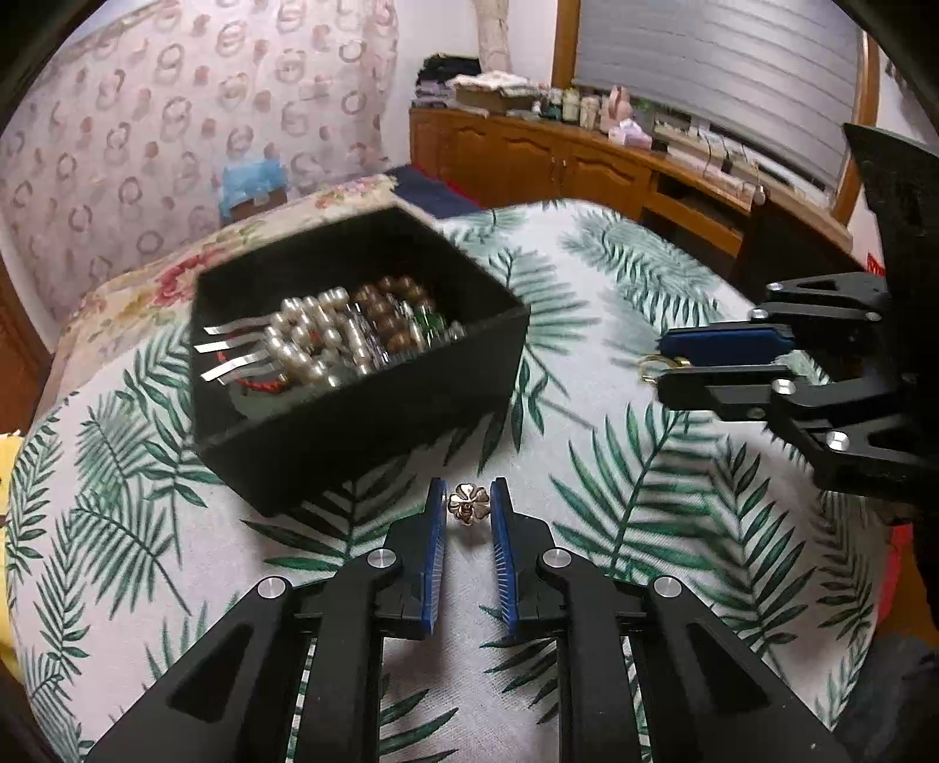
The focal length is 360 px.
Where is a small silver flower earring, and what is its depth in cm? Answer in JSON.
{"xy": [468, 502], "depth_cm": 12.8}
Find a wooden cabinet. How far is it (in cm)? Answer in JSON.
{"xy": [551, 163], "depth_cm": 120.6}
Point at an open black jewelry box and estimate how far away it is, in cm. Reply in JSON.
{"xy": [364, 411], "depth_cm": 11.7}
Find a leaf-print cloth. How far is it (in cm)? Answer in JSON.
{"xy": [617, 470], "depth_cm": 15.4}
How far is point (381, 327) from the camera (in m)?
0.169
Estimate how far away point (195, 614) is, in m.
0.097
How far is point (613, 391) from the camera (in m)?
0.184
